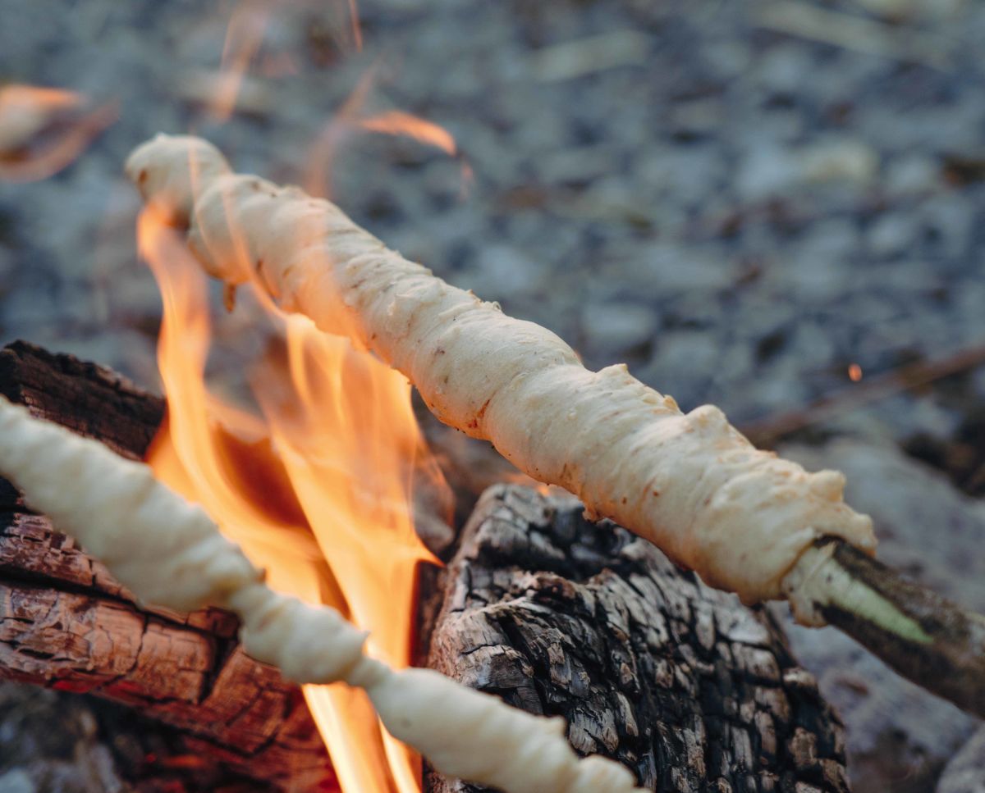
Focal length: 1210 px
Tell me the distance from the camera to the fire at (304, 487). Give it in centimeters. 35.6
